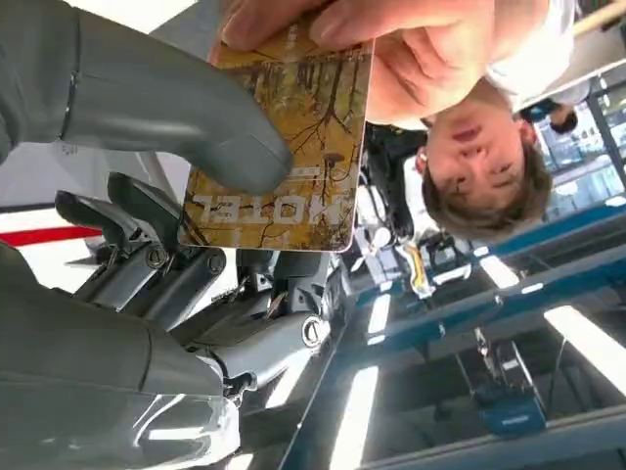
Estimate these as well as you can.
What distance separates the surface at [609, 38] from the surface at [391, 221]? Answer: About 1.65 m, straight-line.
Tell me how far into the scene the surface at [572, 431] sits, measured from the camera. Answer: Approximately 1.99 m.
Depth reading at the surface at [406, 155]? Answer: Depth: 1.98 m.
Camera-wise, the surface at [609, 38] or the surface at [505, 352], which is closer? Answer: The nearer one is the surface at [505, 352].
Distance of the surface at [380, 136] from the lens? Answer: 2.02 m or so.
